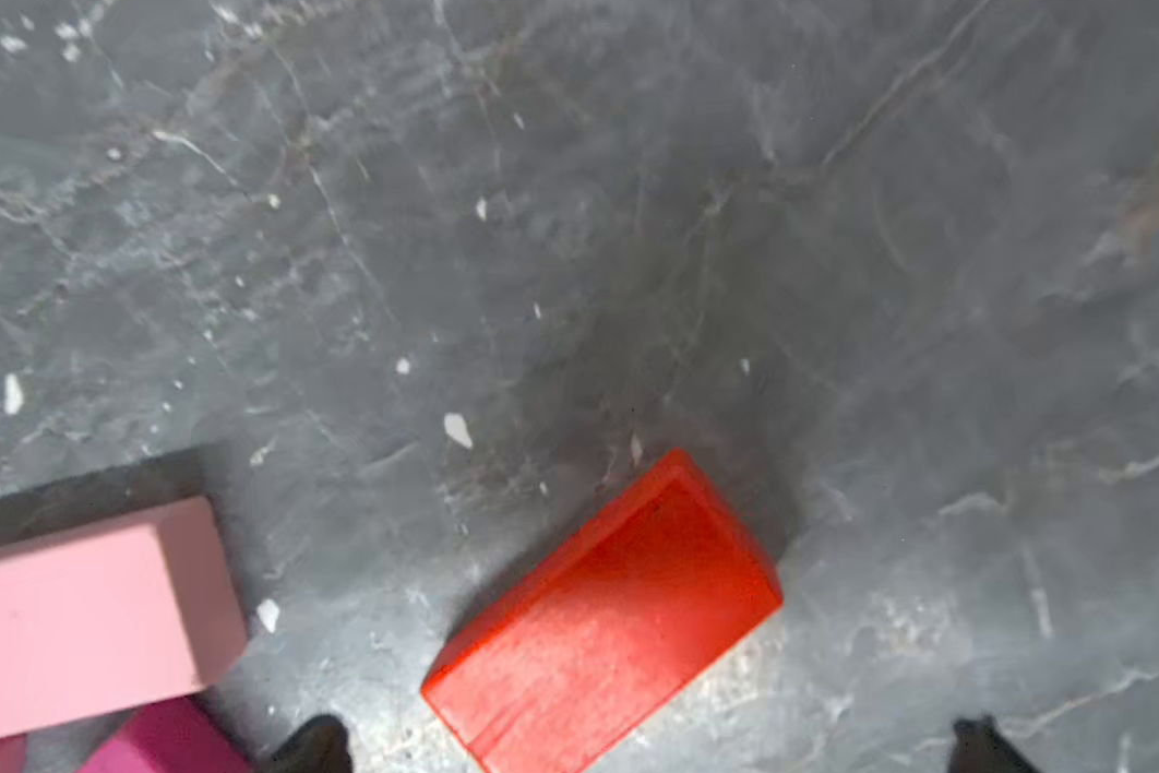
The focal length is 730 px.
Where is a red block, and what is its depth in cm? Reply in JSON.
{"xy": [657, 585], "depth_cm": 12.0}
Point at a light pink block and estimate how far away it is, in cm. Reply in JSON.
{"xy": [90, 621], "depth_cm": 12.7}
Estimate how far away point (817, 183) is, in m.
0.13
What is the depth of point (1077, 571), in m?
0.14
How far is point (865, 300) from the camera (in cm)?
13.1
